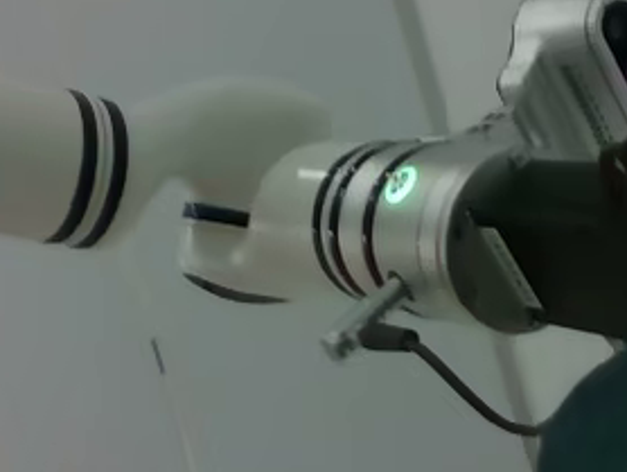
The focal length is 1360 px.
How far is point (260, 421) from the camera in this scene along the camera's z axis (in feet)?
4.76

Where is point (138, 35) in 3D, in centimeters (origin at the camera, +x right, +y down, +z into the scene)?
(-17.8, -20.4, 142.6)

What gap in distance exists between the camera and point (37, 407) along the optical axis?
1.44m

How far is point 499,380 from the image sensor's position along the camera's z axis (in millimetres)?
1462

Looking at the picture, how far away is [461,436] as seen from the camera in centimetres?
146.0

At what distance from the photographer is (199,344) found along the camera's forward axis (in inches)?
56.98

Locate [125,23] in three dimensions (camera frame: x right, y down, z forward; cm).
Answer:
(-19.1, -21.5, 142.5)

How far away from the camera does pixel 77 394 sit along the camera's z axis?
1.44m

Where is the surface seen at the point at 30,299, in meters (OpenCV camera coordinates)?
(-0.293, 0.066, 1.440)

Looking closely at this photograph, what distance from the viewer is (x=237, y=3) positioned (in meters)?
1.43

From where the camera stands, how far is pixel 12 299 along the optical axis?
143.9 cm

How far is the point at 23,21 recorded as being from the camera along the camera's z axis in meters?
1.42
